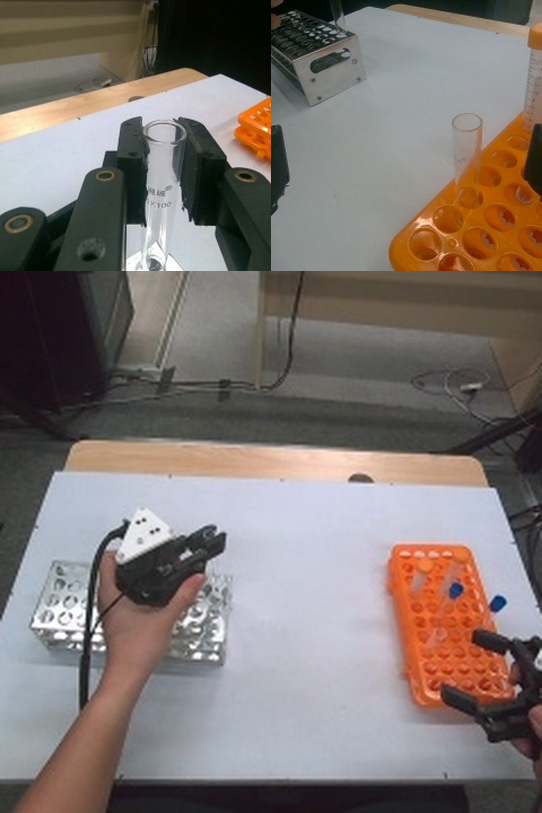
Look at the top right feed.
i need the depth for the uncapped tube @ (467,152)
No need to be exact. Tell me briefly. Somewhere near 5 in.
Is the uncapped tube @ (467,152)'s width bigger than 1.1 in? no
